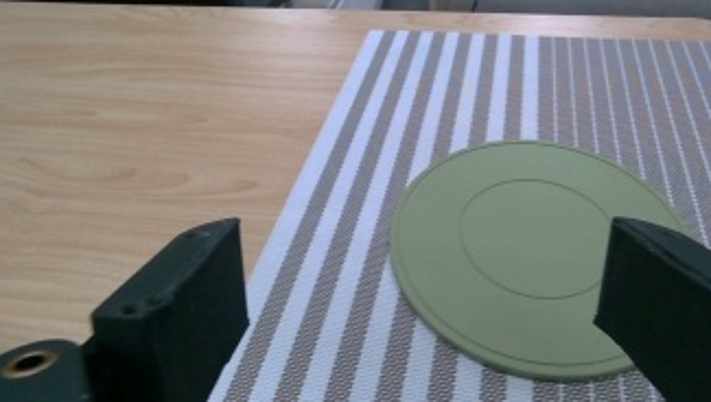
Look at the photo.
### quick q: pixel (508, 215) under 15 centimetres from the cam? Format: JSON
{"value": false}

### Estimate the camera's range to pixel (130, 121). Use cm. Format: JSON
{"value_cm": 38.5}

### Pick the nearer of the wood bench seen at (97, 119) and the green plate seen at (517, 250). Format: JSON
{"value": "green plate"}

### Which one is more distant from the lens: pixel (578, 309) or pixel (427, 62)? Format: JSON
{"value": "pixel (427, 62)"}

### I need to know which is nearer the camera, pixel (583, 232) or the mat seen at (447, 97). Format: JSON
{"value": "pixel (583, 232)"}

### Compared with pixel (92, 53), is pixel (578, 285) closer to the camera? Format: JSON
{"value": true}

### Using depth, how far is the green plate seen at (517, 250) from the wood bench seen at (97, 119) (cm)? Format: JSON
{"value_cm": 33.8}

